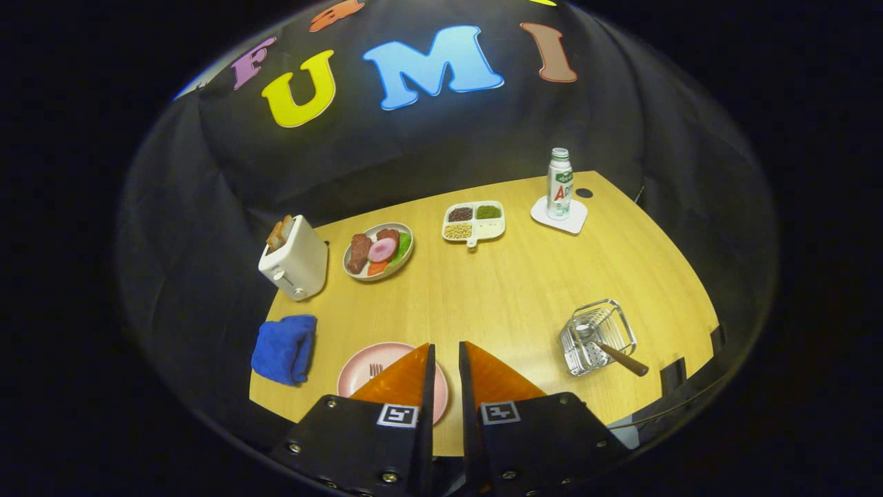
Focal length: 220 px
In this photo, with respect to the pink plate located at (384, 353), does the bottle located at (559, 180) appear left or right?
right
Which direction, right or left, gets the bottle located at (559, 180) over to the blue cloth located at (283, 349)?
left
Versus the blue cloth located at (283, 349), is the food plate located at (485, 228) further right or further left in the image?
right
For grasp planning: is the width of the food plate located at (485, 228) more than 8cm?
Yes.
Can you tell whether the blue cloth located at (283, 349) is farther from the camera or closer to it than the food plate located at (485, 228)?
closer
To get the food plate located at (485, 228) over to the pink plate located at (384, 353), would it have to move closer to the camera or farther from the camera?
closer
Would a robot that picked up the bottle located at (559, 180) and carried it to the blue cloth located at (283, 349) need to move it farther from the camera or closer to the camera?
closer
